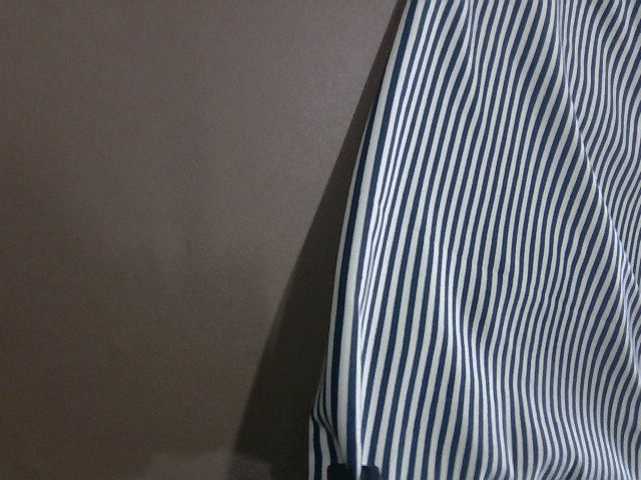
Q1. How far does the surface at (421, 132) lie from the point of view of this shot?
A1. Around 0.207 m.

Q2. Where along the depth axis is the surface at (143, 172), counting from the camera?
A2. Around 0.153 m.

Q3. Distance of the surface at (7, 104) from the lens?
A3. Around 0.136 m.

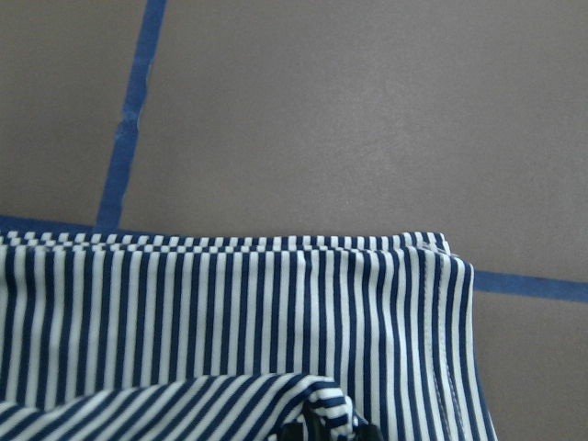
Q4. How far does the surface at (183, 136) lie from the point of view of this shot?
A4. Around 0.203 m.

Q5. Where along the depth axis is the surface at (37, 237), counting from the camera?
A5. Around 0.173 m.

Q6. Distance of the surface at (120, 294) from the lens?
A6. Around 0.166 m.

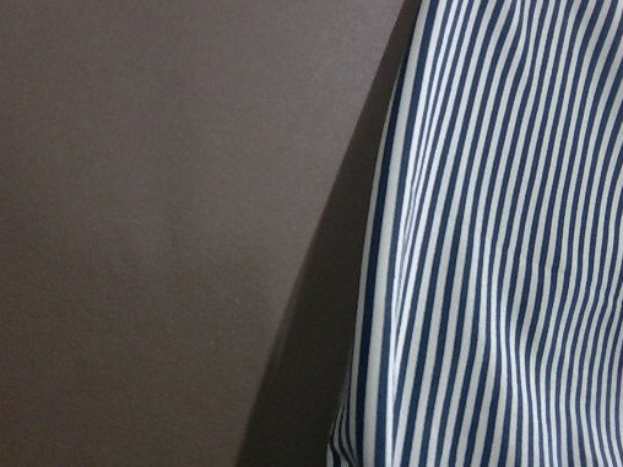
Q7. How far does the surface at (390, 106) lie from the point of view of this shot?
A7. Around 0.195 m.

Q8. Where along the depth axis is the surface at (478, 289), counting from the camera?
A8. Around 0.199 m.

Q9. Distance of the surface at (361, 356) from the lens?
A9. Around 0.156 m.

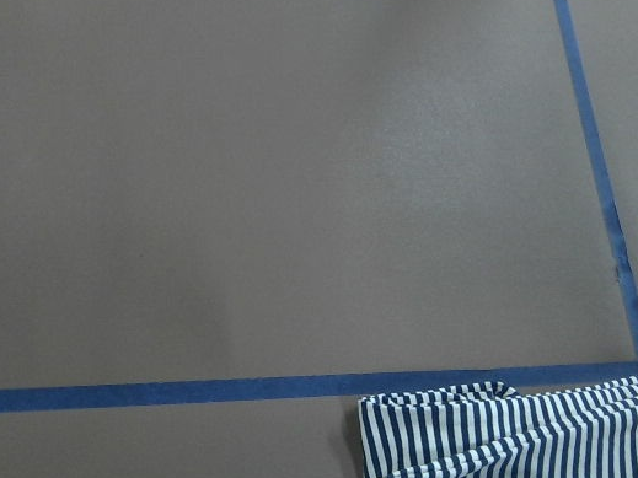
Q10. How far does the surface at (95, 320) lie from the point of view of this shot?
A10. Around 0.267 m.

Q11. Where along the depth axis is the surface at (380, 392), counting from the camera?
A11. Around 0.283 m.

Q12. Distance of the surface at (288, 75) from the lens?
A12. Around 0.323 m.

